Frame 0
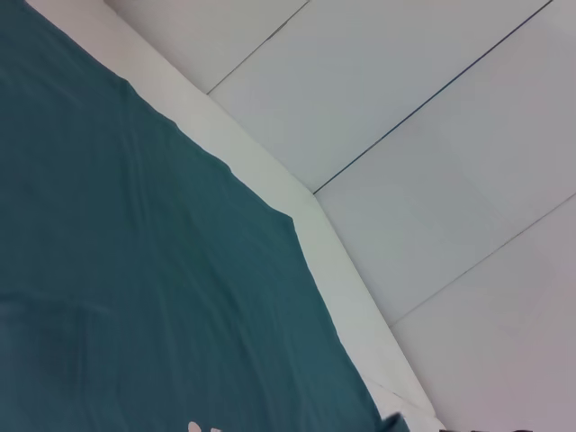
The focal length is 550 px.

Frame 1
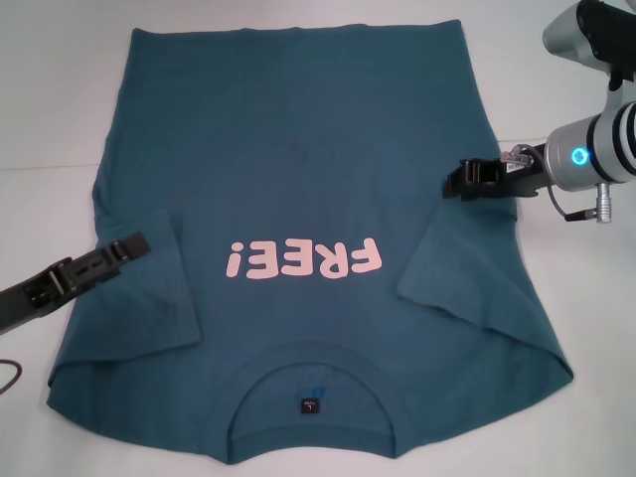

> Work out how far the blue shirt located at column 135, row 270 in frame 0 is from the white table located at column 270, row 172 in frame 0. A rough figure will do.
About 64 centimetres
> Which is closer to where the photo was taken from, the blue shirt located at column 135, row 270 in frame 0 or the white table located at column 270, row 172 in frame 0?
The blue shirt
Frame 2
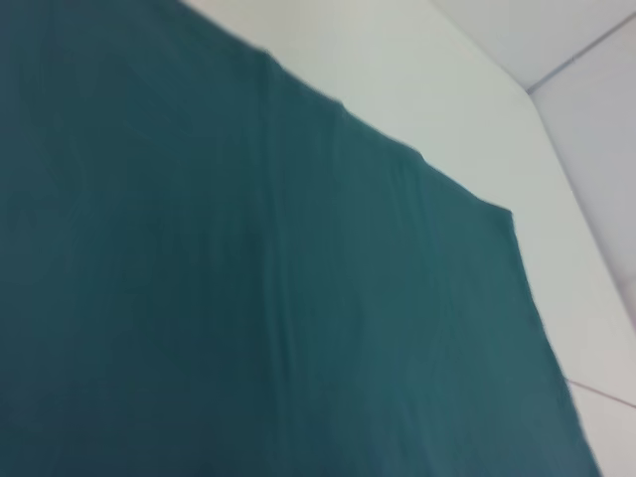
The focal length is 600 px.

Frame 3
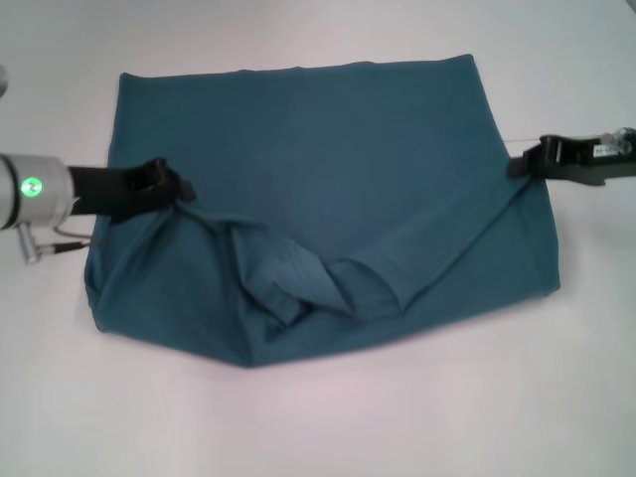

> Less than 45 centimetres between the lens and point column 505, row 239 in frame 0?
No
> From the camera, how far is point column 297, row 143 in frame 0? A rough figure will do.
About 117 centimetres
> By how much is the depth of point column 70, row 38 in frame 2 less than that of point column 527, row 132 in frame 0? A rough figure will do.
69 centimetres
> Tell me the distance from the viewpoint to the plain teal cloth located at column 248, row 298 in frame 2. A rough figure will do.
About 33 centimetres
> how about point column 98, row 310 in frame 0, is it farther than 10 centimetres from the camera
Yes
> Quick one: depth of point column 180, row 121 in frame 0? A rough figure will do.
About 77 centimetres
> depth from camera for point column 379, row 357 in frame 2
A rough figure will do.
About 39 centimetres
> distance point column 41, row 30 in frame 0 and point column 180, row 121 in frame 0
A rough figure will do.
About 24 centimetres
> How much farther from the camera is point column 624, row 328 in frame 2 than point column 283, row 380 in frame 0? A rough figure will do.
29 centimetres
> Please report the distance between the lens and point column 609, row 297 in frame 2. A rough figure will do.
About 81 centimetres
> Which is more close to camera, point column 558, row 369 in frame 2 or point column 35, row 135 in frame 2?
Point column 35, row 135 in frame 2
